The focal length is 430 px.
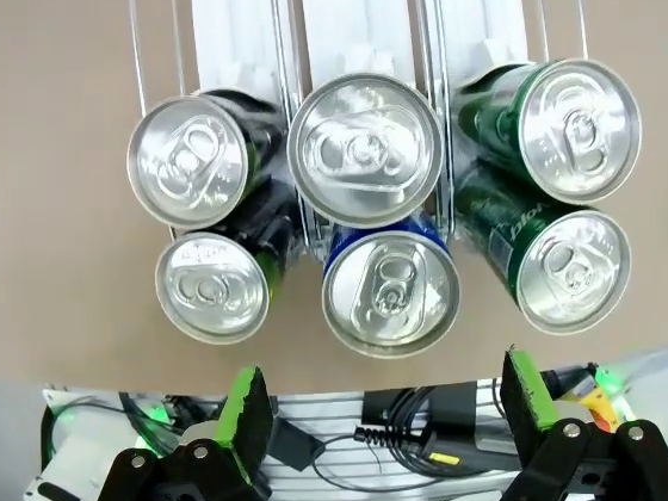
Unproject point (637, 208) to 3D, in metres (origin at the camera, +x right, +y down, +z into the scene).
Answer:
(0.233, -0.033, 0.274)

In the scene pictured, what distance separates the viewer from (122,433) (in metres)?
0.53

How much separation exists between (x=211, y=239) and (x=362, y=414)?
415 millimetres

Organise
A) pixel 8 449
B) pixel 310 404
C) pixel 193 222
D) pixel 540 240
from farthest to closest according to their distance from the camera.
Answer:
1. pixel 8 449
2. pixel 310 404
3. pixel 193 222
4. pixel 540 240

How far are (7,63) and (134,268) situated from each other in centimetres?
21.5

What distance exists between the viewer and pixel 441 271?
15.1cm

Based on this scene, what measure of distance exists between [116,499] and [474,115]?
206 mm

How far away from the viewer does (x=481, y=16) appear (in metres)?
0.23

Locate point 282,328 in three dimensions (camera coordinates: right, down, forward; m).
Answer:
(-0.040, 0.060, 0.327)

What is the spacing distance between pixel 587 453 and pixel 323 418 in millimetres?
495

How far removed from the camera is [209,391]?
0.36 m

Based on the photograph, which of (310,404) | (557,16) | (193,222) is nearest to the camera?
(193,222)

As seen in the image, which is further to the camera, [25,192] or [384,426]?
[384,426]

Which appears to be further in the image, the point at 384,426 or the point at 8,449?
the point at 8,449

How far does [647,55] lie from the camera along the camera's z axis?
23.3 centimetres

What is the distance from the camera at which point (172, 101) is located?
0.511 ft

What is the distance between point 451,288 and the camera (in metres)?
0.15

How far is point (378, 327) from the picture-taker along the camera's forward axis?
16.1cm

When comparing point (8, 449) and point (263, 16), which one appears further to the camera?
point (8, 449)

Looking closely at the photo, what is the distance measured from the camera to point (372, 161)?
5.51 inches

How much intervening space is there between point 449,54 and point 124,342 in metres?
0.34

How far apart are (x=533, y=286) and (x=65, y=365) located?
0.42 m

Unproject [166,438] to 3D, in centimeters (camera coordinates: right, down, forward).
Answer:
(-24.0, 26.6, 54.4)
